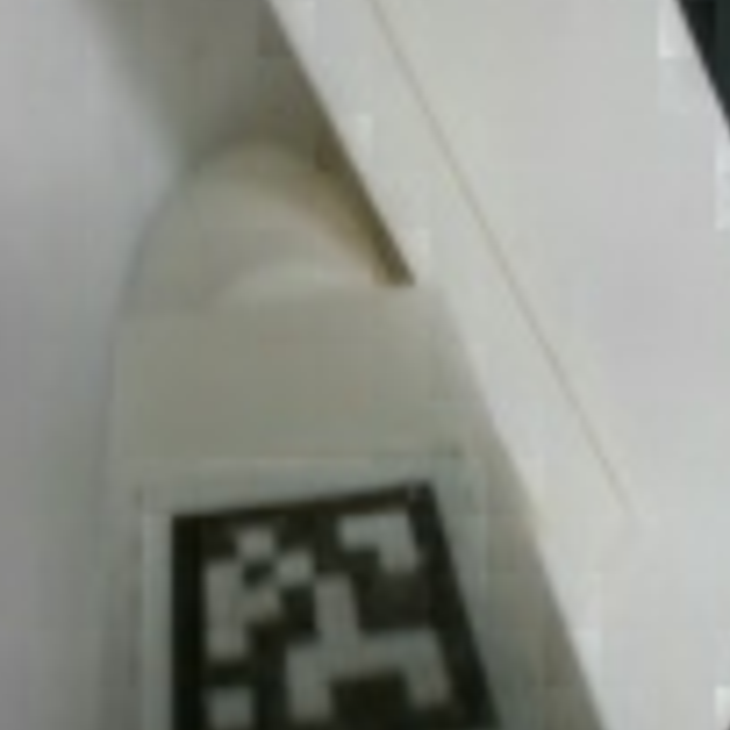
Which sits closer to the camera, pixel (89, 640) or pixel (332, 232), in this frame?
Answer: pixel (332, 232)
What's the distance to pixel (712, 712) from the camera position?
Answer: 0.130m.
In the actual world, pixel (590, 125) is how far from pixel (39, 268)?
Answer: Best guess: 0.062m.
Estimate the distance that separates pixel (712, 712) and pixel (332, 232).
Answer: Approximately 0.053m.
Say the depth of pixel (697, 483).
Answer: 0.124m.
